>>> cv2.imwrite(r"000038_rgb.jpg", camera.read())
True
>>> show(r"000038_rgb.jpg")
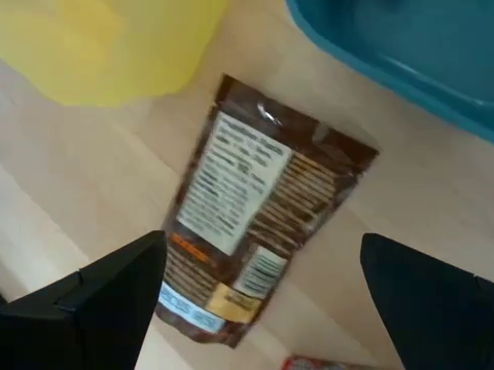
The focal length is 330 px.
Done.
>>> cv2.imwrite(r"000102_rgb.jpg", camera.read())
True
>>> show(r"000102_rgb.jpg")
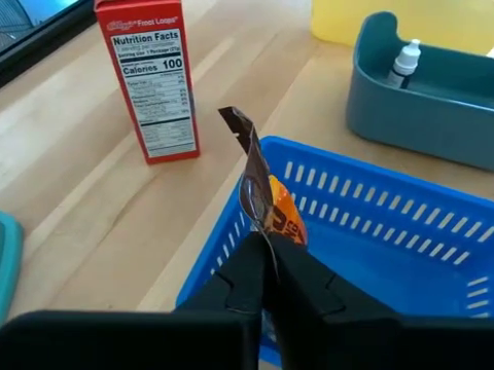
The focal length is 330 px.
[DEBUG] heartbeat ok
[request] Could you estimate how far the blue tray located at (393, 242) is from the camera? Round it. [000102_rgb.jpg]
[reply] About 0.21m from the camera.
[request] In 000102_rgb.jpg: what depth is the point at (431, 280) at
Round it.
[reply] The depth is 0.21m.
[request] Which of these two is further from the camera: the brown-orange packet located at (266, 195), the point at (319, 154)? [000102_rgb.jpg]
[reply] Farther: the point at (319, 154)
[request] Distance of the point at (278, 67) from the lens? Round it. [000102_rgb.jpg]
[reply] Its depth is about 0.34m.
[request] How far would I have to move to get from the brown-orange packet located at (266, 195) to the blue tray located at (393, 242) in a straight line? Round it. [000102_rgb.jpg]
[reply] 0.14m or so.
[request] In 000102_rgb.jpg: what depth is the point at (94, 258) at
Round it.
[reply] It's 0.21m away.
